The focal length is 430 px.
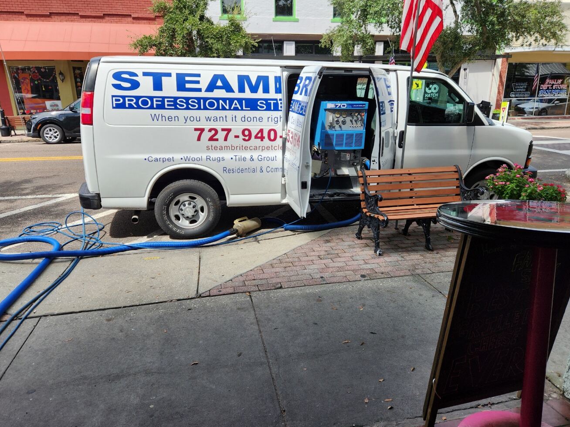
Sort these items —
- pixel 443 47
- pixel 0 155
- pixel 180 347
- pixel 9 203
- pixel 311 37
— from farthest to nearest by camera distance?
pixel 311 37
pixel 443 47
pixel 0 155
pixel 9 203
pixel 180 347

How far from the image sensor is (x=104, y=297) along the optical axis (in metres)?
4.26

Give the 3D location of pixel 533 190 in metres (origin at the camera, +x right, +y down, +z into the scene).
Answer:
(2.71, -0.25, 4.75)

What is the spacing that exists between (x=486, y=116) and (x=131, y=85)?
519 centimetres

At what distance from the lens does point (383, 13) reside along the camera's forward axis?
16287 mm

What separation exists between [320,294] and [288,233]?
76.8 inches

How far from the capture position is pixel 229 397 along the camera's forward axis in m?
2.91

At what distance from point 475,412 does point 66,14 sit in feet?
72.0

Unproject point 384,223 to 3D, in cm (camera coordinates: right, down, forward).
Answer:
(118, 11, 517)

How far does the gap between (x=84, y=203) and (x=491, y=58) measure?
2267 cm

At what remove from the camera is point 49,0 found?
1869 cm

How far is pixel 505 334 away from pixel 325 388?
1229 mm

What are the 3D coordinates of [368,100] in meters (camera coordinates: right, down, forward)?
(1.33, -1.81, 6.94)

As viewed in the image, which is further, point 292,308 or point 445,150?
point 445,150

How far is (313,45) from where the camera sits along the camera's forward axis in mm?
22014

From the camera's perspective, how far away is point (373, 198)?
5342mm

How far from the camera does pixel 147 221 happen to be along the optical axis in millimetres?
6732

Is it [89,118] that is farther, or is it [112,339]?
[89,118]

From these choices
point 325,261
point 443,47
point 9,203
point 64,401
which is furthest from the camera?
point 443,47

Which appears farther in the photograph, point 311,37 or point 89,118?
point 311,37

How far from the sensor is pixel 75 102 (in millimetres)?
15687

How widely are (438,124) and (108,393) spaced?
17.8ft

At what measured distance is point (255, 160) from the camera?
225 inches
